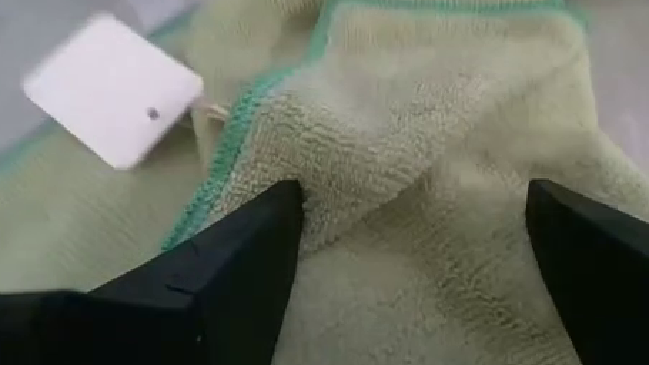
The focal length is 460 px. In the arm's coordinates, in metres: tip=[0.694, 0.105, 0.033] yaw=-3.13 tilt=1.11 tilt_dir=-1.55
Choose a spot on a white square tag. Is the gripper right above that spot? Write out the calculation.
White square tag: at (113, 89)
Spot straight below the gripper: (411, 230)
Offset right in the image ≈ -0.090 m
Offset up in the image ≈ 0.042 m
Image right, in the arm's axes = (cos(yaw), sin(yaw)) = (cos(-3.13), sin(-3.13)) = (-1.000, -0.012)
Image up, in the arm's axes = (-sin(yaw), cos(yaw)) = (0.012, -1.000)
Move = offset right × image right + offset up × image up = -0.090 × (-1.000, -0.012) + 0.042 × (0.012, -1.000) = (0.091, -0.041) m
Target = tip + move = (0.694, 0.105) + (0.091, -0.041) = (0.785, 0.064) m
Length of the move = √(0.091² + (-0.041)²) = 0.100 m
Lined up (within 0.02 m)? 0.100 ≥ 0.02, so no
